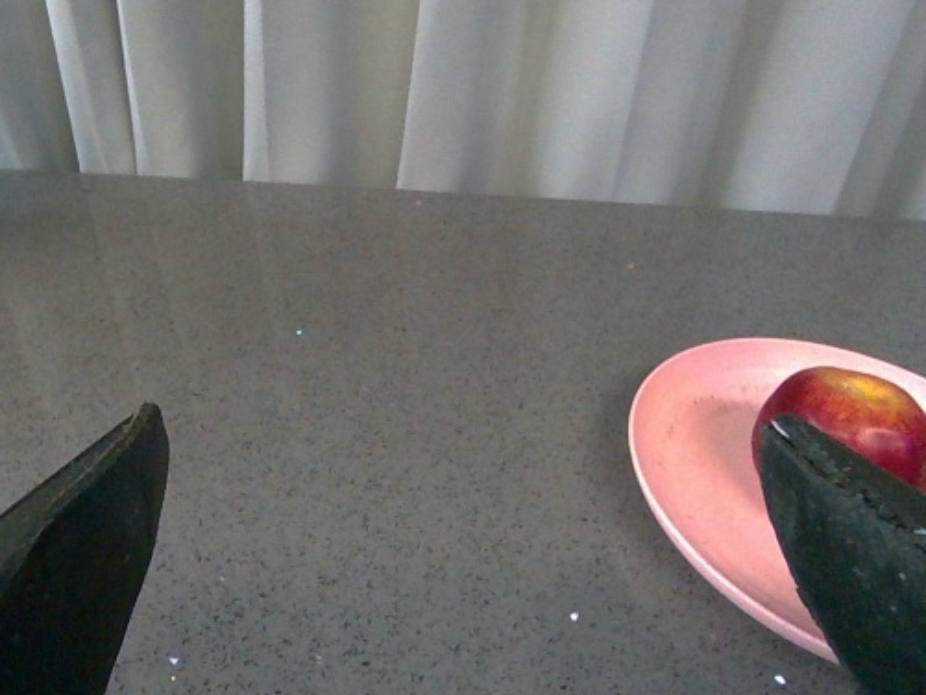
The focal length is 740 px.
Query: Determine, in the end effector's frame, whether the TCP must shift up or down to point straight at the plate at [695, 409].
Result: Down
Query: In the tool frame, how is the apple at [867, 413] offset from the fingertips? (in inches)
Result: 8.7in right / 6.3in down / 7.6in forward
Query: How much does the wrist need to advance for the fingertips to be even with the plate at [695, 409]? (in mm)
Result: Approx. 275mm
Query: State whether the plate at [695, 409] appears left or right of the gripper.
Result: Right
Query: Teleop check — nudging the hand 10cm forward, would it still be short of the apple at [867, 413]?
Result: Yes
